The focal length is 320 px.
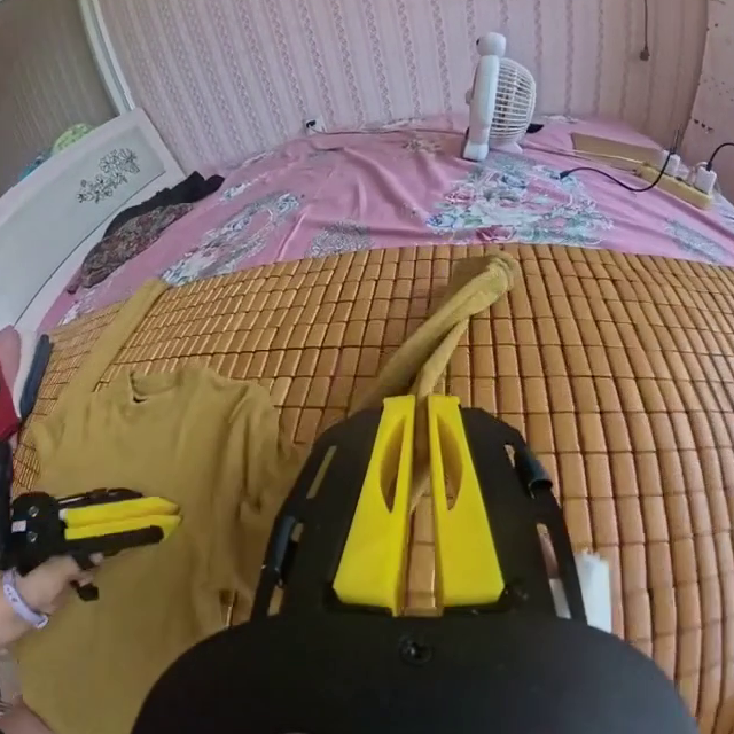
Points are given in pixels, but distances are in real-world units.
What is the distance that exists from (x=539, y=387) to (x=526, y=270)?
200mm

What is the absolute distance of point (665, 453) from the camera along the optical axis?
21.1 cm

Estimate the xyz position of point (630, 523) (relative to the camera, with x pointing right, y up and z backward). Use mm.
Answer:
(222, -132, -190)

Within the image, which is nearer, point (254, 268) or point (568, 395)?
point (568, 395)

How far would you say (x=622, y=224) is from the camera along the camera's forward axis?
1.431 ft

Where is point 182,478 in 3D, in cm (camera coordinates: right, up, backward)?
(-22.2, -12.5, -33.4)

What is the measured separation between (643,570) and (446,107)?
64.67 inches

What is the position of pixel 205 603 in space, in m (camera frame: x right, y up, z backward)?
(-0.166, -0.221, -0.238)

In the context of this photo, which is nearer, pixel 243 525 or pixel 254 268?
pixel 243 525

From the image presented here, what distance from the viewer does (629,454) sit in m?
0.225

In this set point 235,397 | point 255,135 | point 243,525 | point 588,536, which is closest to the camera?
point 588,536

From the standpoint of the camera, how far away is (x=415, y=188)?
25.40 inches

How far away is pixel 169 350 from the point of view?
1.642 feet

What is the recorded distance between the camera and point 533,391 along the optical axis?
29.3cm

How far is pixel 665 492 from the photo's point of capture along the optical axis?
7.54 inches

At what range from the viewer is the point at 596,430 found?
0.249 meters

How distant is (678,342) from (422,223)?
0.452 metres

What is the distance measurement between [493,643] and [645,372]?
14.51 inches

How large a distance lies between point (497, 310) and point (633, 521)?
28.0cm

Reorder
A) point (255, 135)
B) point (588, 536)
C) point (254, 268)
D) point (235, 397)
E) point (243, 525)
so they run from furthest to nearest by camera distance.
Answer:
1. point (255, 135)
2. point (254, 268)
3. point (235, 397)
4. point (243, 525)
5. point (588, 536)

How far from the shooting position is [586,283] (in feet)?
1.196

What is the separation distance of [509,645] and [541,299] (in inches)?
16.00

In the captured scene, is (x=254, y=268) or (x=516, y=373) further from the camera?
(x=254, y=268)
